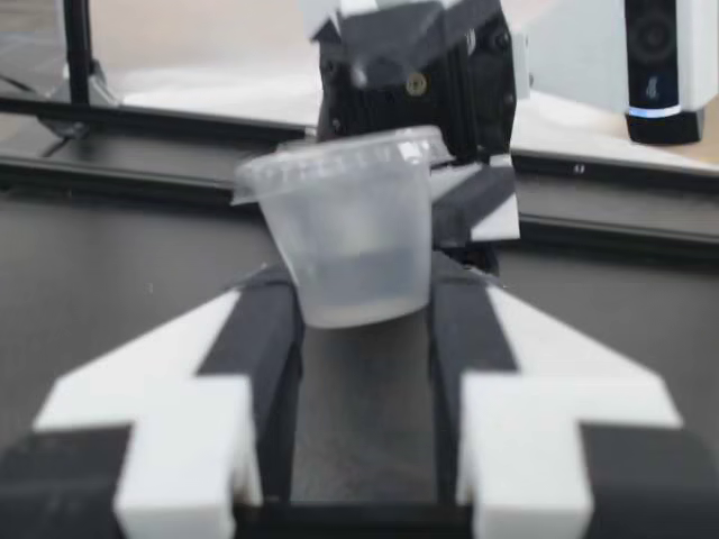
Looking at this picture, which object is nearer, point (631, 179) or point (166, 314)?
point (166, 314)

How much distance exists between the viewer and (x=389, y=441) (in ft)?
1.211

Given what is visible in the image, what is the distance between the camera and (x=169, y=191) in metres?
0.603

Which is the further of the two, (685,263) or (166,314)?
(685,263)

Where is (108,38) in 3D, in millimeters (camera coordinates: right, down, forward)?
(-269, -262, 777)

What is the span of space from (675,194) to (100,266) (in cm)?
53.7

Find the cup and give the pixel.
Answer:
(353,225)

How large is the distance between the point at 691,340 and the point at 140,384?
48.8cm

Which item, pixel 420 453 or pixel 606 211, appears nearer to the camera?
pixel 420 453

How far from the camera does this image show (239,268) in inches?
20.34

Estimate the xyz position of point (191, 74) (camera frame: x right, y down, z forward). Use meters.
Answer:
(-0.192, -0.239, 0.833)

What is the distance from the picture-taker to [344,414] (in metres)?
0.385

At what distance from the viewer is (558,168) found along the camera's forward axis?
0.710 metres

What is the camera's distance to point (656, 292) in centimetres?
54.5

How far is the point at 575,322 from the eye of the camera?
1.624 feet

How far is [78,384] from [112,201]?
0.560 m

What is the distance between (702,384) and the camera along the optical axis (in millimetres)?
444

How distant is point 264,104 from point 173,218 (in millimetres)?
309
